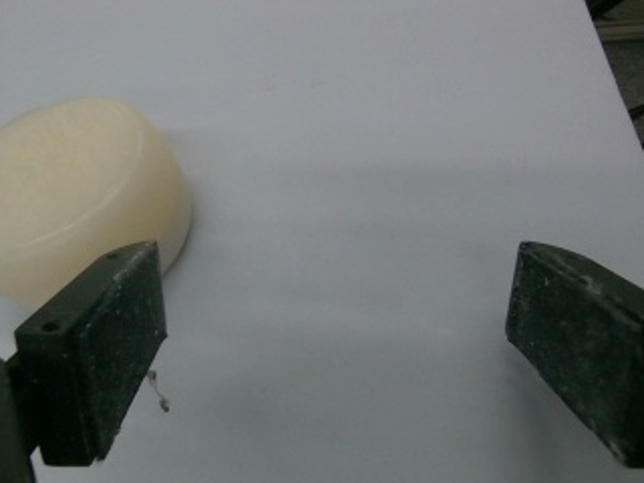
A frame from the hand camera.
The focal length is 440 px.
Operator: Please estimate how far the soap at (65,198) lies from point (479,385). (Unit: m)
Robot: 0.112 m
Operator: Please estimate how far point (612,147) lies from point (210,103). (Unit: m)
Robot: 0.140 m
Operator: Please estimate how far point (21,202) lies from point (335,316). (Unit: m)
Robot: 0.087 m
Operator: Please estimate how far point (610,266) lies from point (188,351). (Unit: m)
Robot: 0.113 m
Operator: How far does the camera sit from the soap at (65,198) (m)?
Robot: 0.109 m
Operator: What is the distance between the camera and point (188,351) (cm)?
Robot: 11.7 cm
